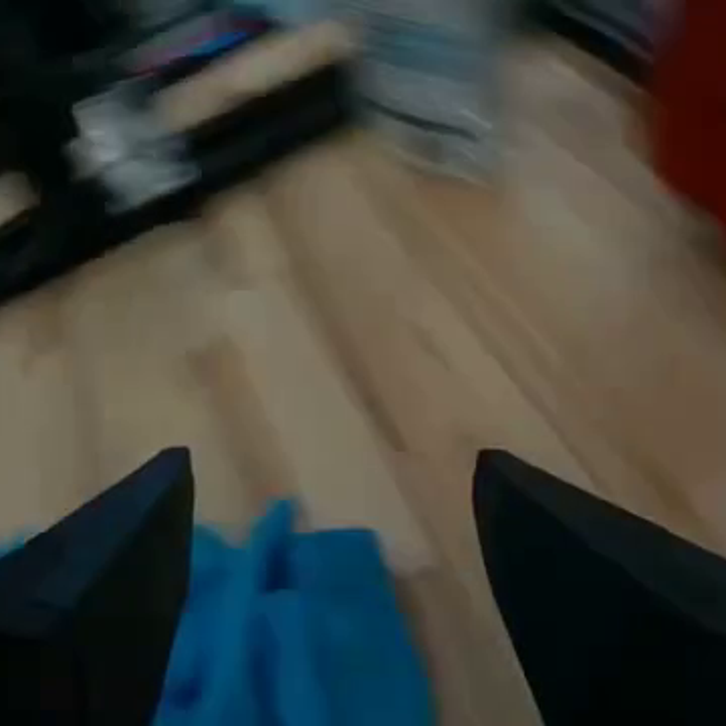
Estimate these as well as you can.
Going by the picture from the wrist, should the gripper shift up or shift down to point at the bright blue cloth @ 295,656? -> down
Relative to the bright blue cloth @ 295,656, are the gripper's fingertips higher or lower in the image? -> higher
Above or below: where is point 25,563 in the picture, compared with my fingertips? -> below
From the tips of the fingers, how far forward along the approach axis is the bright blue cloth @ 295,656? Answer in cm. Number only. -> 10.1
